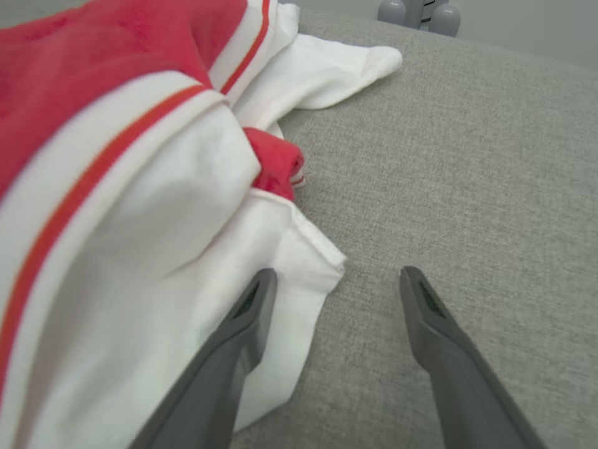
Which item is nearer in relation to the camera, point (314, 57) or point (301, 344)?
point (301, 344)

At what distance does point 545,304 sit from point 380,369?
77 mm

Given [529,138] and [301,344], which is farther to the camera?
[529,138]

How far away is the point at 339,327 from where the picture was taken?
117 mm

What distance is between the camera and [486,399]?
5.9cm

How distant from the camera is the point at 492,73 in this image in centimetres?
18.6

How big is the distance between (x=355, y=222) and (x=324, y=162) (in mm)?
36

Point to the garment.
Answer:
[289, 241]

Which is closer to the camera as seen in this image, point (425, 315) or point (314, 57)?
point (425, 315)

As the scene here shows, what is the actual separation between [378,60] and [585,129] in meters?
0.132

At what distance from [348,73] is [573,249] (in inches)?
5.82

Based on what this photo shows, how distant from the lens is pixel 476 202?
0.143 m

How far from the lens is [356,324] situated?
117mm

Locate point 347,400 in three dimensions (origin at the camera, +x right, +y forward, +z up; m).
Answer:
(0.017, 0.106, -0.061)

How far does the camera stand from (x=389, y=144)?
160 millimetres

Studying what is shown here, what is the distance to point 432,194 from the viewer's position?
0.145m

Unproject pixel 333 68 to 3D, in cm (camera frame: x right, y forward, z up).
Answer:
(2.0, 17.6, 8.9)

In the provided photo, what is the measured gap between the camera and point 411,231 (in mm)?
135
